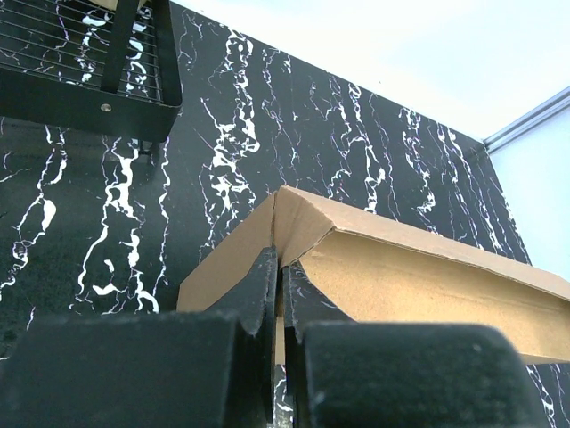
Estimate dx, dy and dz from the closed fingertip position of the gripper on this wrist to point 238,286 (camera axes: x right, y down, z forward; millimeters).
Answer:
(-12, 1, -48)

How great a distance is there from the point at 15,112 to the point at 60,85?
1.84 inches

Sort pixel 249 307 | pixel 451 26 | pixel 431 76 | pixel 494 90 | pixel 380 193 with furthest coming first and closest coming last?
pixel 494 90
pixel 431 76
pixel 451 26
pixel 380 193
pixel 249 307

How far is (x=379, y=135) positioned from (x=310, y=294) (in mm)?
524

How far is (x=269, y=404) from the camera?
0.067 metres

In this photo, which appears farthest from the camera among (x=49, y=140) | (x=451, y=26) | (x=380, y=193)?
(x=451, y=26)

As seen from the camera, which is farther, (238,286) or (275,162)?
(275,162)

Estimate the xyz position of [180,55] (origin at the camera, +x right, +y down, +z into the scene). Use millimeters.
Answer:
(-132, -201, 429)

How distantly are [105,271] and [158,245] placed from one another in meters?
0.048

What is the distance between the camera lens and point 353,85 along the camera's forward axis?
0.600 metres

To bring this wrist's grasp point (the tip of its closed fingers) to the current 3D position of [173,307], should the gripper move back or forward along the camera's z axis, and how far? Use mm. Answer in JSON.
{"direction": "forward", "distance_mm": 148}

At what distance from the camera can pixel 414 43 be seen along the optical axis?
1.887 feet

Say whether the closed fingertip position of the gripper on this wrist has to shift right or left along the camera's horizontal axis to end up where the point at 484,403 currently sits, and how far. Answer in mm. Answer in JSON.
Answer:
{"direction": "right", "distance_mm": 19}

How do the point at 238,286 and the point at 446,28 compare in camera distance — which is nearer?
the point at 238,286

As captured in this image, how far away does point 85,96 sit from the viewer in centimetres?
26.9

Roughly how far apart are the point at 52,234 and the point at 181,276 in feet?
0.353

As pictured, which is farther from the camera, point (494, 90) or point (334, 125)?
point (494, 90)

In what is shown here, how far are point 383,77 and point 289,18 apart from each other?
21.0 cm

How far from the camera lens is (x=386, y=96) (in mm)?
643

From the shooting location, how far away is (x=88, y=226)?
0.291 meters

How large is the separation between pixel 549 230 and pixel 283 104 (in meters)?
0.598

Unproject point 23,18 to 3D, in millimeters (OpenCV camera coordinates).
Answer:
(-262, -198, 343)

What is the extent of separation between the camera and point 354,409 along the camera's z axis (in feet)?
0.095

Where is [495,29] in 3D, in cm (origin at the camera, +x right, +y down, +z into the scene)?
(34.3, -30.7, 56.2)

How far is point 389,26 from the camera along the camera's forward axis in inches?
21.41

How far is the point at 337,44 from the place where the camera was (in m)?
0.566

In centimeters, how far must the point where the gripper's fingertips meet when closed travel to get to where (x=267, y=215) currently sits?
2.3
